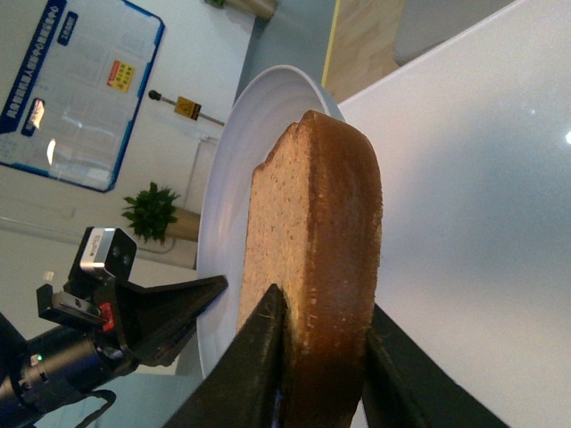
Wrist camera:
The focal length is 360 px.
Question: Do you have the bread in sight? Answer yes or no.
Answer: Yes.

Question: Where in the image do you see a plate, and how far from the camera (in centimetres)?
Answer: 227,178, 28 centimetres

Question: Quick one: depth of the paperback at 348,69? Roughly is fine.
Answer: No paperback in view, so I can't say.

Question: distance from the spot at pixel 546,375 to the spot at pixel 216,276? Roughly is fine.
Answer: roughly 32 centimetres

